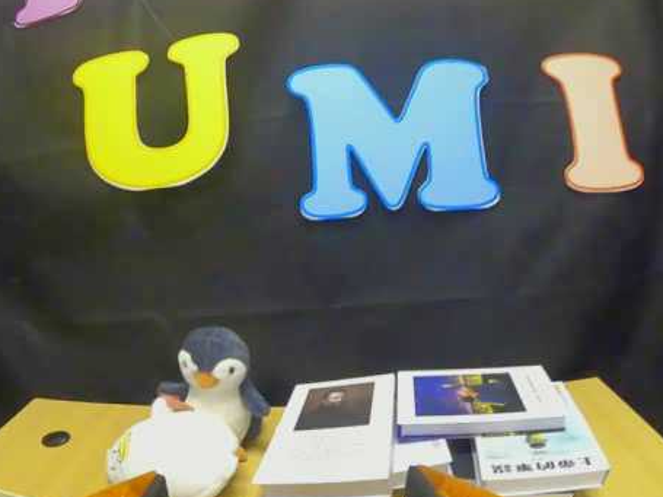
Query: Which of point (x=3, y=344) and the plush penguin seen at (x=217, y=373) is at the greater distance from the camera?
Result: point (x=3, y=344)
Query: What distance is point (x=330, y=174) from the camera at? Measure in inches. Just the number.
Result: 33.6
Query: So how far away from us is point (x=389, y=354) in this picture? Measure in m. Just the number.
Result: 0.906
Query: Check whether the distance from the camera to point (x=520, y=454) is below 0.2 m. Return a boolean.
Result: False
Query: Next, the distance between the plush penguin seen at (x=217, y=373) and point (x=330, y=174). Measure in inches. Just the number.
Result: 17.5
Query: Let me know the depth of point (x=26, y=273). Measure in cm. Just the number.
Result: 87.1
